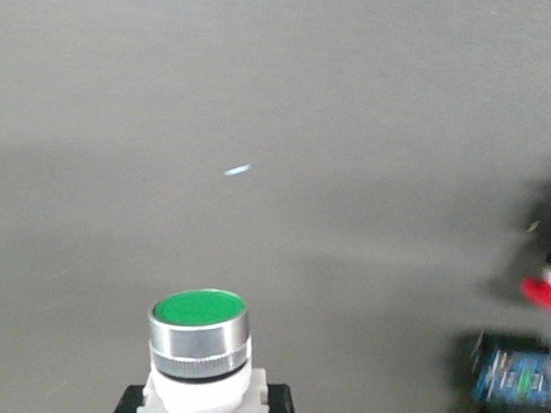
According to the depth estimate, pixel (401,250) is 27.0 cm from the camera.
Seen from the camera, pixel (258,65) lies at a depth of 25.1 cm.
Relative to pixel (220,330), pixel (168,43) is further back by 13.5 cm.
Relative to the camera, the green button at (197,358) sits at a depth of 11.6 cm.
